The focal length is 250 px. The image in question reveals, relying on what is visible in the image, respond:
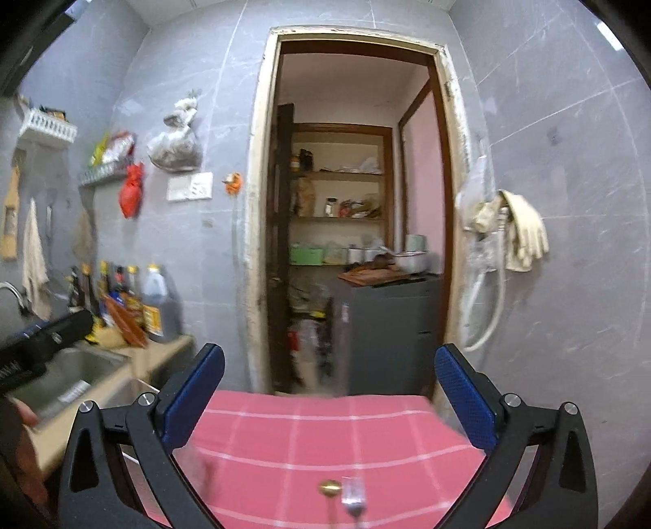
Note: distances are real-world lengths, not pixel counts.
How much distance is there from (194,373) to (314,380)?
1771mm

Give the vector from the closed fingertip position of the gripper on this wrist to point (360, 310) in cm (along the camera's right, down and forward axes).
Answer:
(15.2, 12.6, 100.1)

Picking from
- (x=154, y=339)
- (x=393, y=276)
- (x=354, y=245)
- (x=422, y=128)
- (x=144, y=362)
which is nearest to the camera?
(x=144, y=362)

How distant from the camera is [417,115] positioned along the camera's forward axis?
138.5 centimetres

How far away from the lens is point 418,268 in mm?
1279

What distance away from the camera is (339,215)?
6.594ft

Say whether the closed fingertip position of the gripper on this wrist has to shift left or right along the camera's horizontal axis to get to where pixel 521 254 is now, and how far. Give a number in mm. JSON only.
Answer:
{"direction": "right", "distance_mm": 516}

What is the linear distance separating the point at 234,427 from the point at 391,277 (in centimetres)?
98.3

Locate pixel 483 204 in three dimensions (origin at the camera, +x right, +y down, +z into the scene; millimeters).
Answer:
(503, -224, 670)

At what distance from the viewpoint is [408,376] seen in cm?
121.0

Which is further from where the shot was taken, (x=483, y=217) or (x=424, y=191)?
(x=424, y=191)

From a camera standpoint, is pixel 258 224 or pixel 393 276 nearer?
pixel 258 224

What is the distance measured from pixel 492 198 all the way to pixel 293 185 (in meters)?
1.574

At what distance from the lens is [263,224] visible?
0.774 metres

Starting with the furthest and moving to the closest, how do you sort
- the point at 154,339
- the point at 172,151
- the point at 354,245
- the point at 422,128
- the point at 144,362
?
the point at 354,245 > the point at 422,128 > the point at 154,339 > the point at 172,151 > the point at 144,362

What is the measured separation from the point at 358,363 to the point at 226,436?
0.912 meters

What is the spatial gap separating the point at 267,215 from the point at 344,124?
4.993 ft

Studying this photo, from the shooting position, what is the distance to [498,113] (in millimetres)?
596

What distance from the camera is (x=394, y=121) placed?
5.951ft

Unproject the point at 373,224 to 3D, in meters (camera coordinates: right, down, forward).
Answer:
(0.397, -0.434, 2.102)

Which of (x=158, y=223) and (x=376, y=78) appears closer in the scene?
(x=158, y=223)

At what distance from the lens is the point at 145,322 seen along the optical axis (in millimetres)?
667

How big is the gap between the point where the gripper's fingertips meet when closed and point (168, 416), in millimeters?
88

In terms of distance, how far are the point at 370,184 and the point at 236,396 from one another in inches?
78.78

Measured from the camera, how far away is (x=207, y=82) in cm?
64.8

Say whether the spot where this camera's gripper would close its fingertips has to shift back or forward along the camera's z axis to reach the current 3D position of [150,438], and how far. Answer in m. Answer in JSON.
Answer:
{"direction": "back", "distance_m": 0.085}

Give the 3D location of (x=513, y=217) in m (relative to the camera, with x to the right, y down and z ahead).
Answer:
(0.529, -0.161, 0.554)
